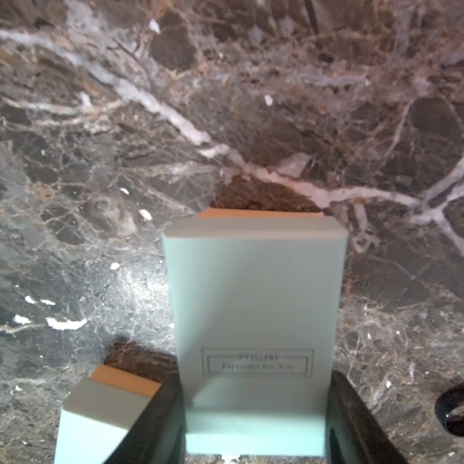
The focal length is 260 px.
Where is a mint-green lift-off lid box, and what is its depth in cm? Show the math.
Location: (253, 271)
Opposite edges: (174, 331), (335, 334)
Span in pixels = √((335 - 174)² + (334 - 331)²) = 161 px
Actual span ≈ 4.9 cm
Depth = focal length × actual span / span in pixels = 260 × 4.9 / 161 = 7.9 cm
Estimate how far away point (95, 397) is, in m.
0.121
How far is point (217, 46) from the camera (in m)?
0.093
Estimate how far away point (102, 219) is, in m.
0.115
